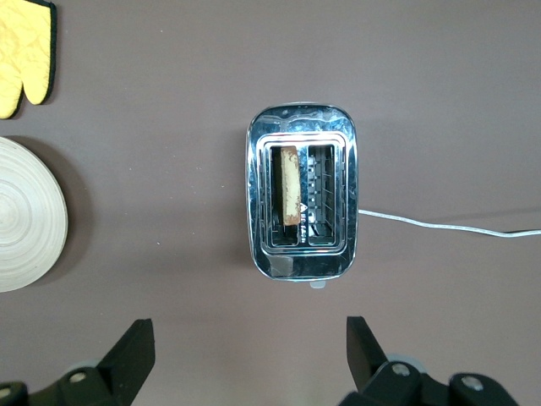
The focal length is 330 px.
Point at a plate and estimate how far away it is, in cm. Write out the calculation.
Location: (32, 205)
Endpoints: (33, 155), (33, 281)
Size in the image = 281 − 155 = 126 px
Real size ≈ 24.9 cm
Depth = focal length × real size ÷ size in the image = 330 × 24.9 ÷ 126 = 65.2 cm
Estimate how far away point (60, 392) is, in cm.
9.8
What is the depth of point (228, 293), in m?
0.661
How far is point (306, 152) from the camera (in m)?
0.455
